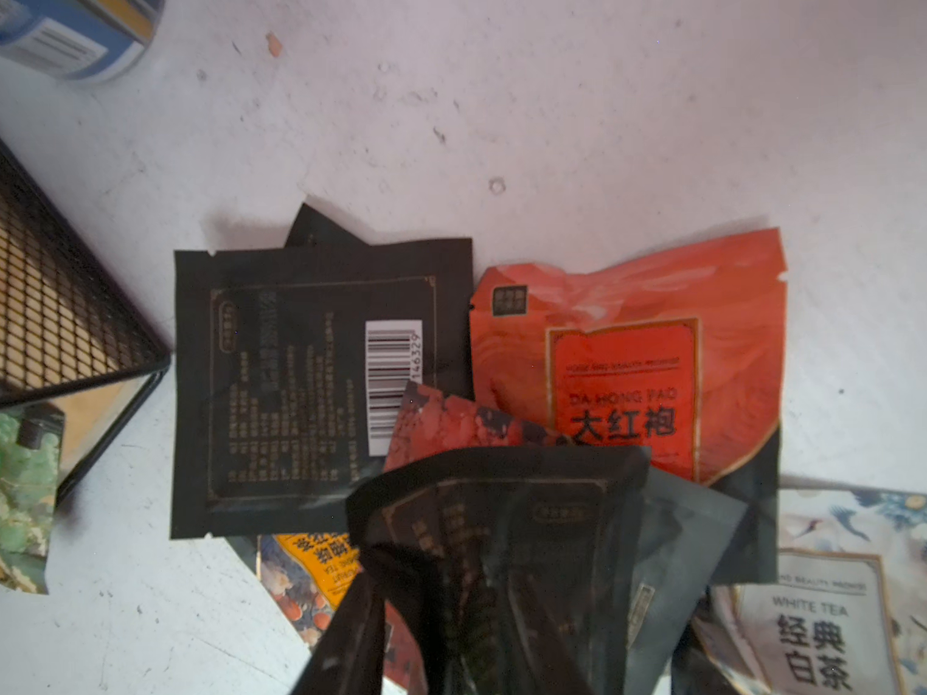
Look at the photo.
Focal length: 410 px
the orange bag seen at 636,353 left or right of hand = right
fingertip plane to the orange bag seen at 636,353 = 33 mm
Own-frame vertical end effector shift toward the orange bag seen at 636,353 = up
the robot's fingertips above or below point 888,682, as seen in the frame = above
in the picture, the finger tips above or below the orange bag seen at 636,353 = below
